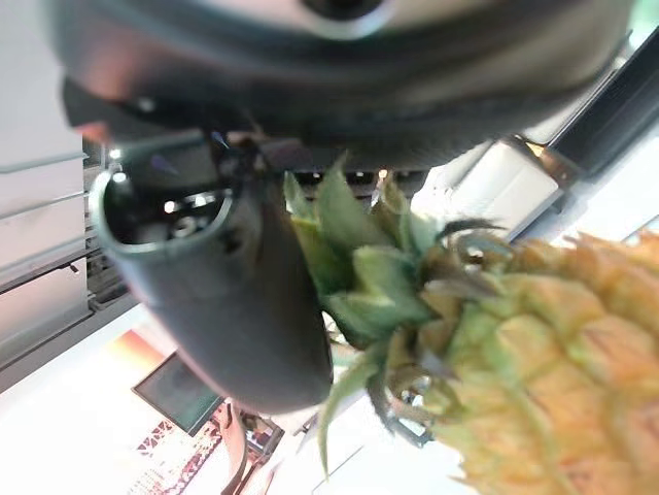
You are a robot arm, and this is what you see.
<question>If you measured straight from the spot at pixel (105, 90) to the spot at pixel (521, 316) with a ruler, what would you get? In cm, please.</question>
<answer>The real-world distance between the spot at pixel (105, 90) and the spot at pixel (521, 316) is approximately 10.5 cm.</answer>
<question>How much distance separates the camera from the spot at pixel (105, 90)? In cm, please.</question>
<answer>The camera is separated from the spot at pixel (105, 90) by 4.7 cm.</answer>
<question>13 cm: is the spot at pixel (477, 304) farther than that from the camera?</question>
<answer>nope</answer>
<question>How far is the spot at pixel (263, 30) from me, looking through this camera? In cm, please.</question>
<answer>Measured from the camera, the spot at pixel (263, 30) is 4.0 cm away.</answer>
